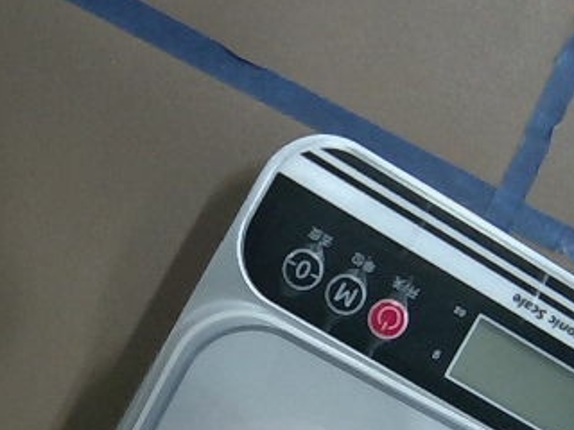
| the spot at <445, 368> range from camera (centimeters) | 24.9 |
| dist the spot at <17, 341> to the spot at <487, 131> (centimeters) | 15.9 |
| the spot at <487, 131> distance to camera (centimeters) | 27.3 |
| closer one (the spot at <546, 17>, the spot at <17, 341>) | spot at <17, 341> |
